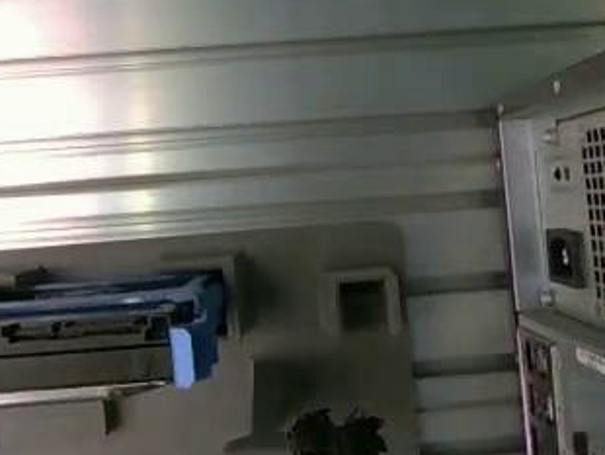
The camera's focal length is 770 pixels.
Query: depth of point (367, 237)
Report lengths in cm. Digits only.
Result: 37.1
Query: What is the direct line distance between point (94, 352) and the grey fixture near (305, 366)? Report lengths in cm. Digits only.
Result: 16.6
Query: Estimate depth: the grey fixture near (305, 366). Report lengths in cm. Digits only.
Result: 37.0
